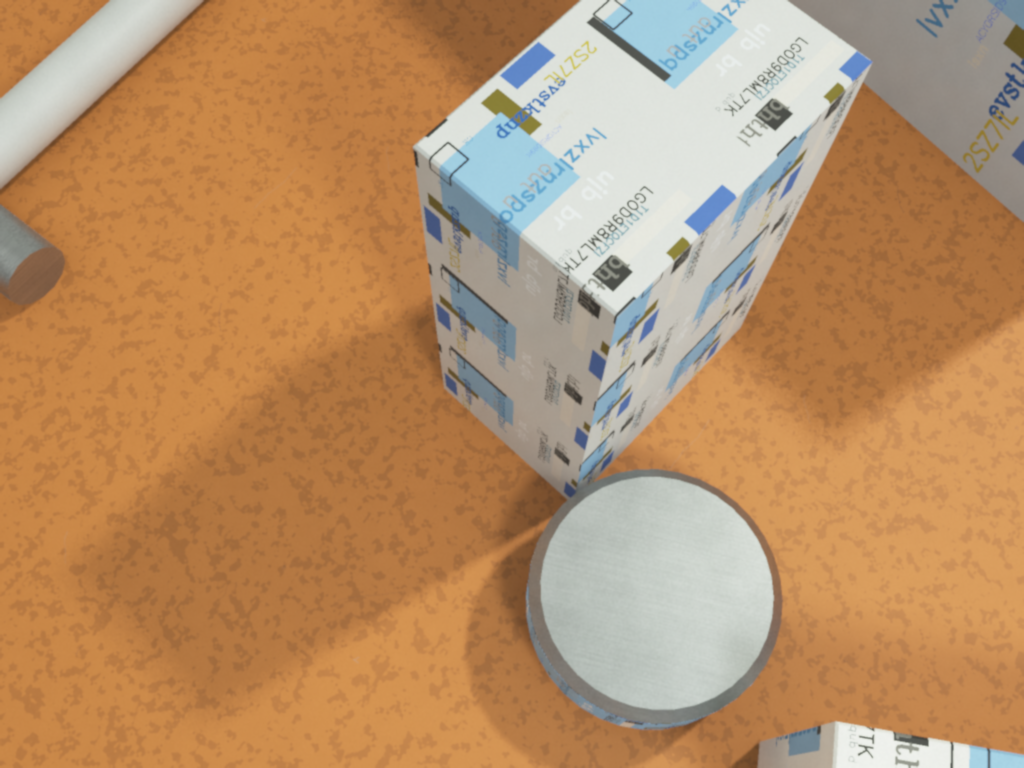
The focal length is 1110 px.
<question>dist point [598, 363] to the can located at [653, 599]? Round it.</question>
<answer>4 inches.</answer>
<question>Which is further off, the can located at [653, 599] or point [114, 47]?</question>
<answer>Point [114, 47].</answer>
<question>how far away is the box located at [620, 211] from the camera in this shot
Round it.</question>
<answer>10 inches.</answer>
